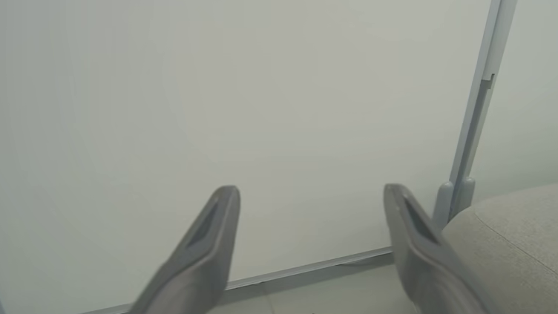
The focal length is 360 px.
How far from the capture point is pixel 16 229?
1.969 ft

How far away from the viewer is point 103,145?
0.591m

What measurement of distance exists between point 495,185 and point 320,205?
0.536 meters

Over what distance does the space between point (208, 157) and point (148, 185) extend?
0.109 metres

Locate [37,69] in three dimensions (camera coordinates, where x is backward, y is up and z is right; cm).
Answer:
(-52.7, 12.0, -32.9)

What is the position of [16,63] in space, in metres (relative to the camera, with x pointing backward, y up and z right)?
(-0.516, 0.125, -0.350)

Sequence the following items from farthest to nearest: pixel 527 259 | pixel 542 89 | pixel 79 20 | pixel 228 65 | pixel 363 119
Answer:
pixel 542 89 > pixel 363 119 > pixel 228 65 > pixel 79 20 > pixel 527 259

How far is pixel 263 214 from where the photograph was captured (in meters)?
0.735

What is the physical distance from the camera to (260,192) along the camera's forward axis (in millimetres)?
713

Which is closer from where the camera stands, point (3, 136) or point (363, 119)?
point (3, 136)

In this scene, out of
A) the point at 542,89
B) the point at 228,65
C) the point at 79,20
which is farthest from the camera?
the point at 542,89

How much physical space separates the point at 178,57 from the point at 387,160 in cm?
47.4

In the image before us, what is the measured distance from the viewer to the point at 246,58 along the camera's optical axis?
606mm

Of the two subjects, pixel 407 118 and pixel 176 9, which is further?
pixel 407 118

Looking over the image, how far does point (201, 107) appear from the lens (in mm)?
615

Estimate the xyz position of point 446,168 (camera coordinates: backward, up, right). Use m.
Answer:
(-0.852, -0.029, 0.414)

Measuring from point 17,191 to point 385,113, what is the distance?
652 millimetres

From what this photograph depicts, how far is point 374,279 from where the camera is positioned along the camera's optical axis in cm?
89.4

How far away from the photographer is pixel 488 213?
54.5cm

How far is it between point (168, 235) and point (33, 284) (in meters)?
0.233

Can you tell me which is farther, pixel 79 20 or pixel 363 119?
pixel 363 119

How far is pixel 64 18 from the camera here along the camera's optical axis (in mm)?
513

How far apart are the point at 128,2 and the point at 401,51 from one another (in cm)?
47.7
